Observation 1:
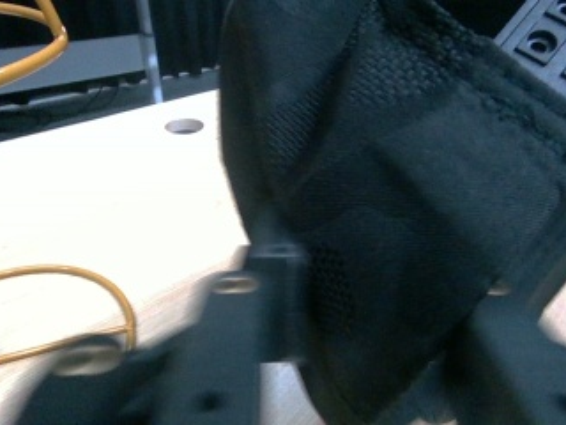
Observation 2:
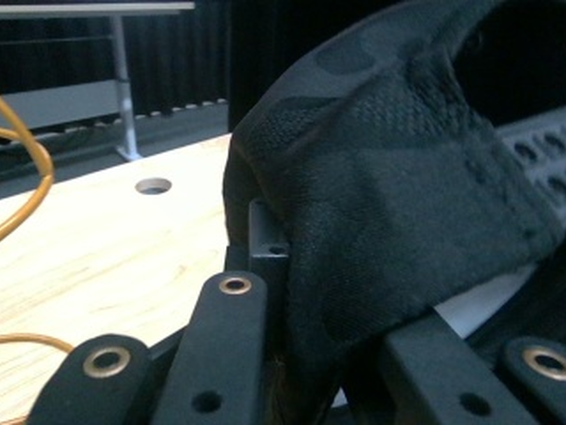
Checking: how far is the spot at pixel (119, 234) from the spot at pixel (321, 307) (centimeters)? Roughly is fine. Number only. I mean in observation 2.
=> 40
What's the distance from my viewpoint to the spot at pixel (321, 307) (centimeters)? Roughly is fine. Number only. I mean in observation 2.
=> 7
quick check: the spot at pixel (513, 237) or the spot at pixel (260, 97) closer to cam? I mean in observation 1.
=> spot at pixel (513, 237)
